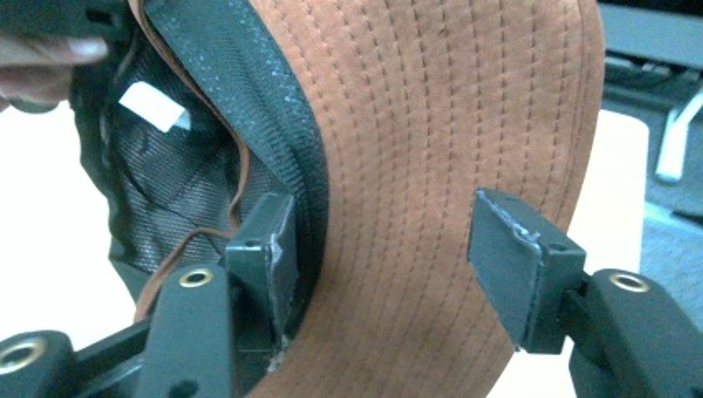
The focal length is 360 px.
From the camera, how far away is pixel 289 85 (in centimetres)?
12.2

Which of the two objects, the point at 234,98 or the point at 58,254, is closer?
the point at 234,98

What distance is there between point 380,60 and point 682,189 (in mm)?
1561

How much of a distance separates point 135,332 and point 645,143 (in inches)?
21.48

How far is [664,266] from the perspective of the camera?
3.319 feet

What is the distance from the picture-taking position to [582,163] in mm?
107

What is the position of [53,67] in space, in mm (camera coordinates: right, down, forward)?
(-141, -63, 170)

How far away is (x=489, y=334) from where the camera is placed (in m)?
0.125

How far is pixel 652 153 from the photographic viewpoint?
135.6cm

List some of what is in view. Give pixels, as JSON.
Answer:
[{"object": "thin brown cord", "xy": [241, 178]}]

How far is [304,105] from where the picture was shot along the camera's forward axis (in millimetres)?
122

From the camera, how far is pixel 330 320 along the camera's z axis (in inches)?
5.74

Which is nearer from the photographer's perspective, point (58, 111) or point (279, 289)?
point (279, 289)

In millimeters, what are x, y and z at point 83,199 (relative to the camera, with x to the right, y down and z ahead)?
(-287, 1, 384)

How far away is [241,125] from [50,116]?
0.535m

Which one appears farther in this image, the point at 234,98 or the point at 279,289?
the point at 234,98

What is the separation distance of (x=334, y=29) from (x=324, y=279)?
0.293 feet

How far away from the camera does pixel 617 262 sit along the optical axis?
315 mm
